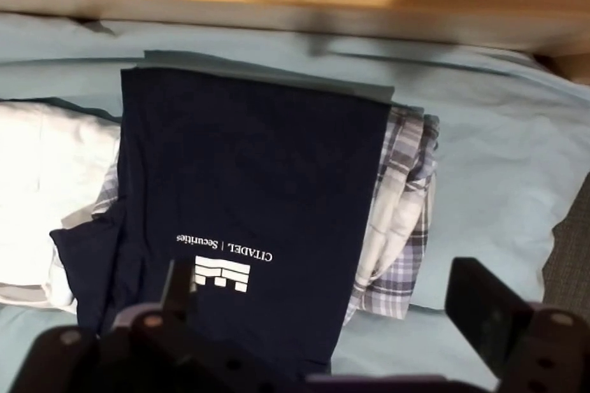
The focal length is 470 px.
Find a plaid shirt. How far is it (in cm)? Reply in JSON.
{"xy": [394, 244], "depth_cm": 39.8}
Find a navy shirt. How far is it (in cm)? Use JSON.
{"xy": [250, 157], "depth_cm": 37.2}
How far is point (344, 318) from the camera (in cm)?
40.7
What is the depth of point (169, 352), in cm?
10.3
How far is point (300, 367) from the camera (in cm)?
43.5
